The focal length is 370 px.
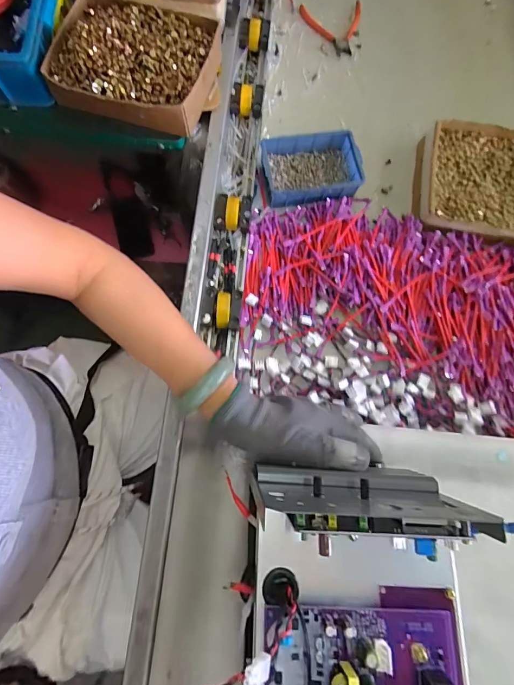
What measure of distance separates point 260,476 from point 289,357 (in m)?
0.22

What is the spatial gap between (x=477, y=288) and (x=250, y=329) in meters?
0.32

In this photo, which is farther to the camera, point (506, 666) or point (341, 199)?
point (341, 199)

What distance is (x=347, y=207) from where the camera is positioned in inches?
22.05

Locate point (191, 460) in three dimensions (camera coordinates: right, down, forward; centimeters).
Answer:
(-7.3, 12.6, 42.1)

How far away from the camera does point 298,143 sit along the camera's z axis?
55.8 centimetres

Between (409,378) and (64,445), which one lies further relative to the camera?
(409,378)

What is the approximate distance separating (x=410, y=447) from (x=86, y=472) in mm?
373

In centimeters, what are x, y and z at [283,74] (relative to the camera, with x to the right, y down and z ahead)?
(4.8, -49.0, 63.3)

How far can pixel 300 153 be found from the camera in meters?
0.58

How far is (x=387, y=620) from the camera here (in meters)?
0.28

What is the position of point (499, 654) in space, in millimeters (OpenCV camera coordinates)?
(232, 297, 407)

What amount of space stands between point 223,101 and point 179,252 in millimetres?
405

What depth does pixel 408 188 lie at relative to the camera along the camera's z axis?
1.890ft

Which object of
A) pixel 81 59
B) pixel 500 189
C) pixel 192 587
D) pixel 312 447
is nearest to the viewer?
pixel 312 447

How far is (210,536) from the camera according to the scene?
0.41m

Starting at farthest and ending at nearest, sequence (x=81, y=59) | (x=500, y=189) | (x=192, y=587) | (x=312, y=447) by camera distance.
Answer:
(x=500, y=189), (x=81, y=59), (x=192, y=587), (x=312, y=447)

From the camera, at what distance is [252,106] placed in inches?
22.09

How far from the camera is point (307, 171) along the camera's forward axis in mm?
580

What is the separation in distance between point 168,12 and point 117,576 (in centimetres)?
77.2

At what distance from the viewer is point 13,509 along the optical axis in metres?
0.23

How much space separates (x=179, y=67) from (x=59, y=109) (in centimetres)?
19.4

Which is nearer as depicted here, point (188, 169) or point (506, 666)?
point (506, 666)
